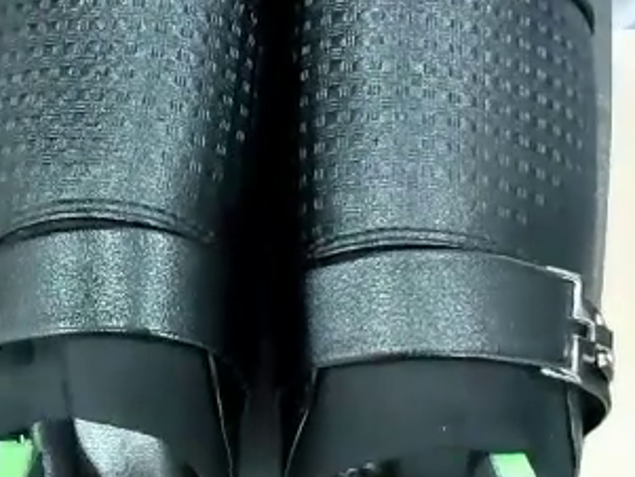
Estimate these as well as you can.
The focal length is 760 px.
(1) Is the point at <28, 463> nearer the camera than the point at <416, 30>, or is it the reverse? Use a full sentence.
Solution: Between the point at <28, 463> and the point at <416, 30>, the one that comes first in depth is the point at <28, 463>.
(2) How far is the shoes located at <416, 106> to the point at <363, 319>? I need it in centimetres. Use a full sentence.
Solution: The point at <363, 319> lies at a distance from the shoes located at <416, 106> of about 4.4 centimeters.
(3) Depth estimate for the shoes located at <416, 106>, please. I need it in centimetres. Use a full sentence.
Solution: The distance from the camera to the shoes located at <416, 106> is 15.3 centimeters.
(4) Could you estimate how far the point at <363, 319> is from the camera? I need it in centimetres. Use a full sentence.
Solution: From where the picture was taken, the point at <363, 319> is about 14.6 centimeters away.
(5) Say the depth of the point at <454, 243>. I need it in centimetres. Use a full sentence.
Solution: The picture puts the point at <454, 243> at a depth of 14.8 centimeters.
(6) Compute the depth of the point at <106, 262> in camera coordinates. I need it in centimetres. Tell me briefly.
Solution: The point at <106, 262> sits 14.3 centimeters from the camera.
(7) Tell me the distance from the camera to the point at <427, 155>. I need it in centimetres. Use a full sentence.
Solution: The z-distance from the camera to the point at <427, 155> is 15.1 centimeters.
